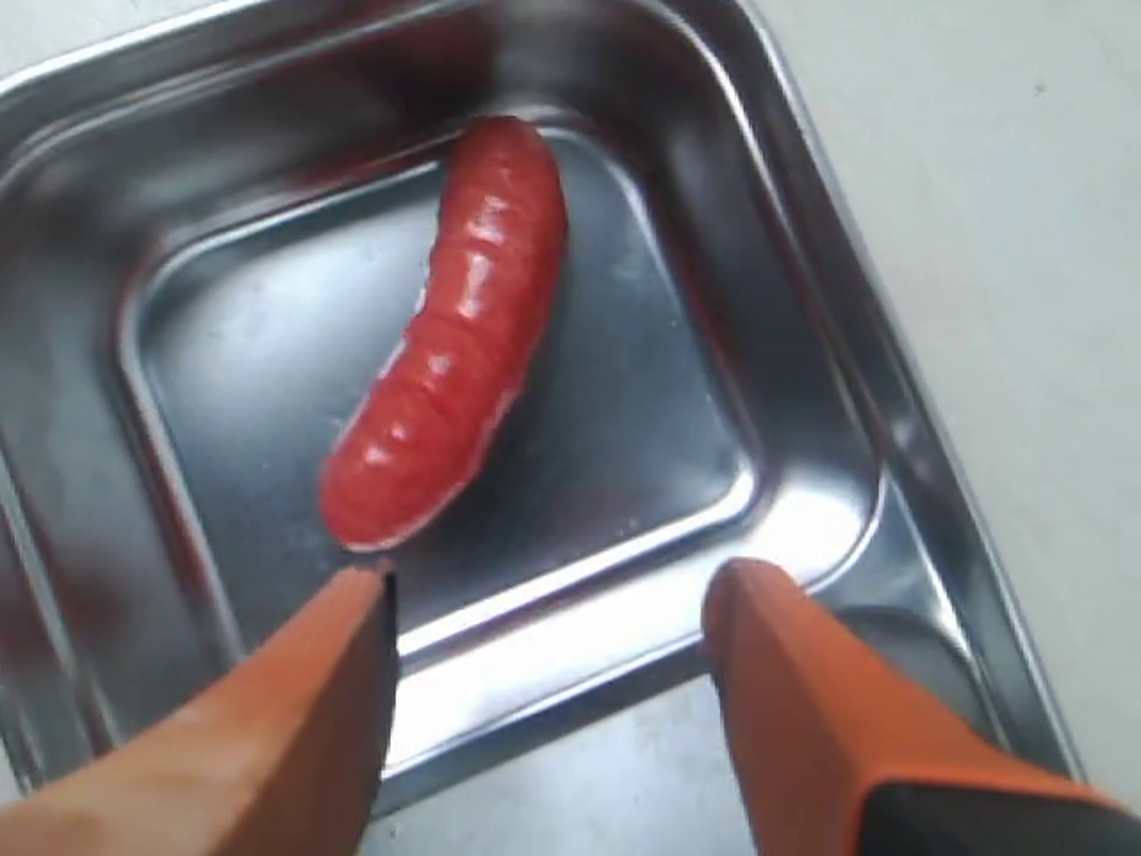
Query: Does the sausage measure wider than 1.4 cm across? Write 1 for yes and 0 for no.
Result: 1
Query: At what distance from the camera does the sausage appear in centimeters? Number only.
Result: 16.7
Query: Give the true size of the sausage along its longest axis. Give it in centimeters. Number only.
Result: 9.1
